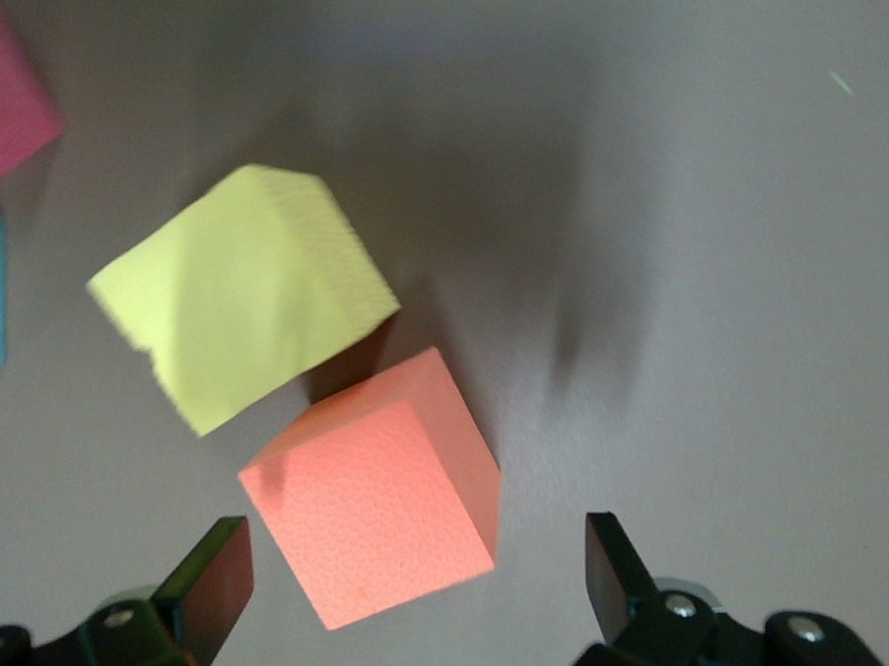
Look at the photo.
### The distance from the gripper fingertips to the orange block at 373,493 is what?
1.7 centimetres.

